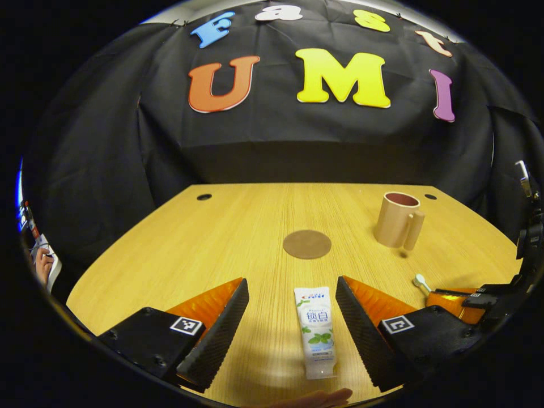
* **pixel (404, 229) observed depth:** 24 centimeters
* **est. distance pixel (334, 229) to pixel (332, 193):** 21 centimeters
* **Euclidean pixel (305, 296)–pixel (161, 222):** 40 centimeters
